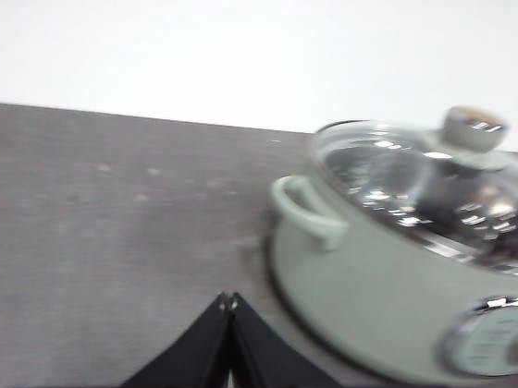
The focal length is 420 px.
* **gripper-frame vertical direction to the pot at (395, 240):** Down
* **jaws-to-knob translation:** Right: 19 cm; up: 3 cm; forward: 21 cm
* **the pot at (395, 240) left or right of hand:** Right
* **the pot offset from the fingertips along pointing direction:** 15 cm
